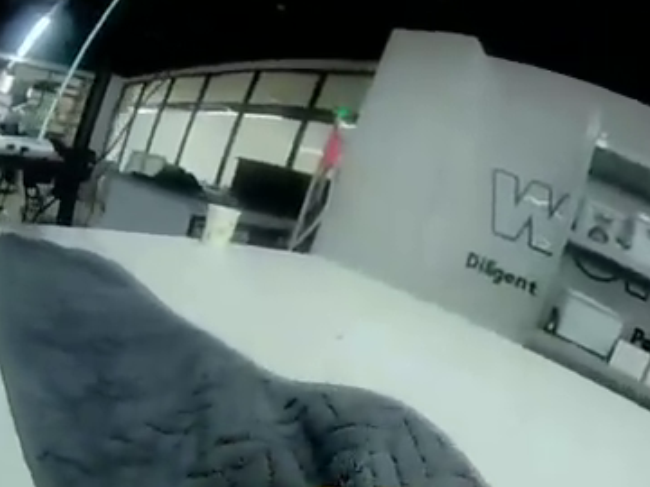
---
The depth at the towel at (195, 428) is 0.17 m.
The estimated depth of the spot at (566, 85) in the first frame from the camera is 2.22 m.
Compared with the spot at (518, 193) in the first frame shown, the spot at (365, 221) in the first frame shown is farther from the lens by 0.46 m.
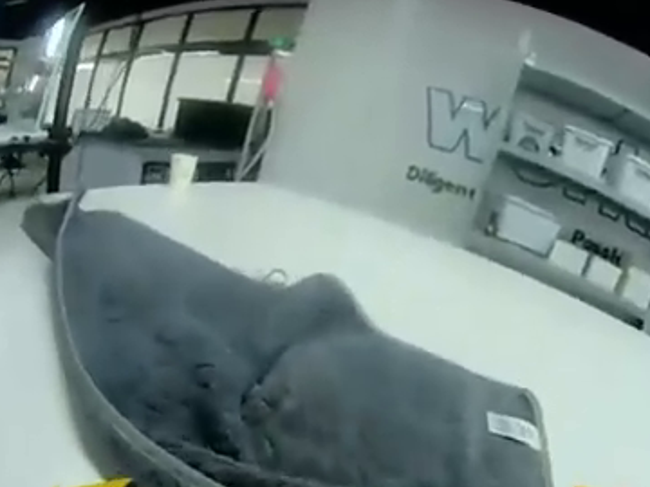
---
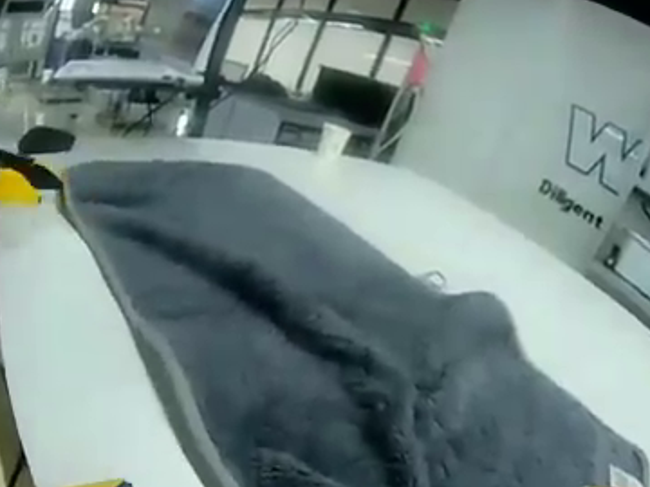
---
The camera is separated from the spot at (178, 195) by 0.41 m.
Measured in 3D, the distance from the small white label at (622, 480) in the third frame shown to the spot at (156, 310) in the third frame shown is 0.39 m.
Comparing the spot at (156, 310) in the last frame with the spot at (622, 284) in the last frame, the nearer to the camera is the spot at (156, 310) in the last frame.
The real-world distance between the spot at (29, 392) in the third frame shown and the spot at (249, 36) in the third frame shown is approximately 5.55 m.
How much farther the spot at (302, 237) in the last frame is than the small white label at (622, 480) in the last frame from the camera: 0.22 m.
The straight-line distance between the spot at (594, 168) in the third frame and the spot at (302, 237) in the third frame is 2.55 m.
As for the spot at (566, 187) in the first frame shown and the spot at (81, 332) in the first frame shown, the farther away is the spot at (566, 187) in the first frame shown.
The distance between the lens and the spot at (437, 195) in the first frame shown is 2.61 m.
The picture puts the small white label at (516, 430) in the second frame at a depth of 0.25 m.
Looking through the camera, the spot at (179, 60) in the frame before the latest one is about 3.87 m away.
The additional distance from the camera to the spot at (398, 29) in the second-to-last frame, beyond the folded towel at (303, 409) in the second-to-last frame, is 2.33 m.
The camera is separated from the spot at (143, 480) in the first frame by 0.13 m.
